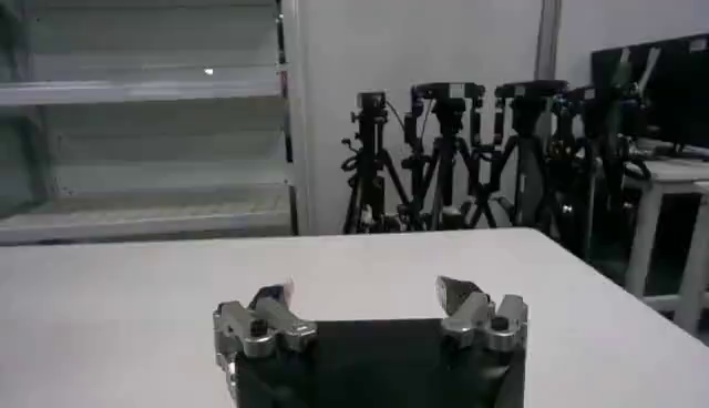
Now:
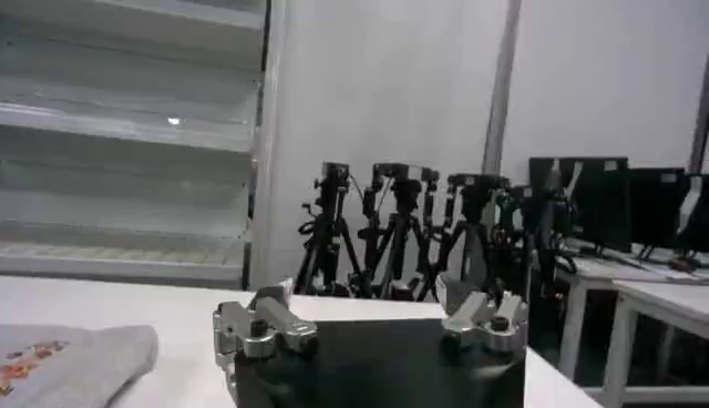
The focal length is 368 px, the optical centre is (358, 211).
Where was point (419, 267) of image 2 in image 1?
[470, 190]
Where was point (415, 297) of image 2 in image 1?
[468, 222]
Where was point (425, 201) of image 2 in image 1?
[472, 119]
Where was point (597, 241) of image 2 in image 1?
[676, 140]
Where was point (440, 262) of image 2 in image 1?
[492, 182]
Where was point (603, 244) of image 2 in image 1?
[683, 142]
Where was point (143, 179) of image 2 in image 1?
[184, 136]
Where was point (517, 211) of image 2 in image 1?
[577, 117]
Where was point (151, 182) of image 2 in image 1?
[191, 138]
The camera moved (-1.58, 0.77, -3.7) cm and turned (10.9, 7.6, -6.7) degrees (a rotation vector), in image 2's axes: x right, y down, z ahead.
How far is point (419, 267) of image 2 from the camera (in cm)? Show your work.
Same point in image 1: (470, 190)
Lens distortion: small
Without the rotation = (470, 190) rotated by (-10.9, -7.6, 6.7) degrees = (417, 270)
Shift in y = 270 − 267 = 3 px, too small to triangulate
Estimated depth ≈ 141.2 cm
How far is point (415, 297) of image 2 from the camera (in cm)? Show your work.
Same point in image 1: (468, 222)
Lens distortion: small
Without the rotation = (468, 222) rotated by (-10.9, -7.6, 6.7) degrees = (413, 302)
Shift in y = 302 − 297 = 5 px, too small to triangulate
Estimated depth ≈ 136.5 cm
